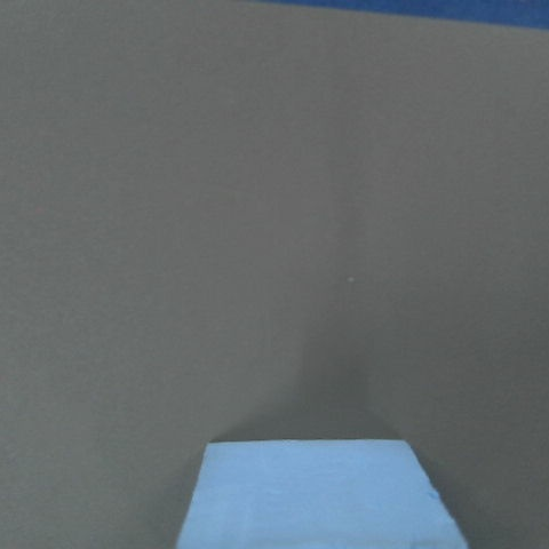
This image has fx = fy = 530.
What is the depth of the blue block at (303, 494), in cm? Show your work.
Physical span ≈ 5.9 cm
Edges: (193, 494), (437, 494)
Apparent span = 437 − 193 = 244 px
Distance from the camera = focal length × physical span ÷ apparent span = 530 × 5.9 ÷ 244 = 12.8 cm
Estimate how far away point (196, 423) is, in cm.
17.0
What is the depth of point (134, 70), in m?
0.160
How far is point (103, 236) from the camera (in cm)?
16.6
